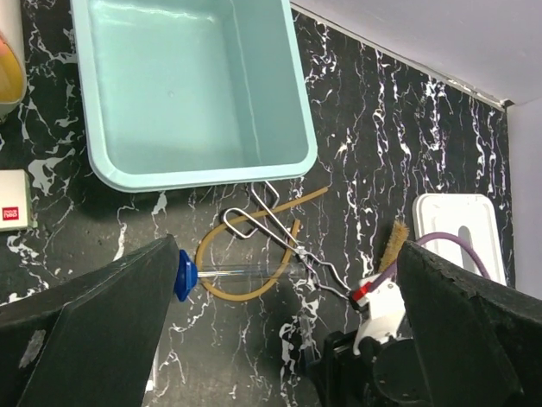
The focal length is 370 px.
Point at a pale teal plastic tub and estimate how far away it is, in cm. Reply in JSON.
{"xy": [198, 121], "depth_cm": 48.5}
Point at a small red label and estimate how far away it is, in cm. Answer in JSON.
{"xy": [10, 214], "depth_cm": 34.6}
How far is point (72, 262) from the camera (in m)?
0.40
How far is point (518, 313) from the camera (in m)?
0.08
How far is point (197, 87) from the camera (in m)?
0.49
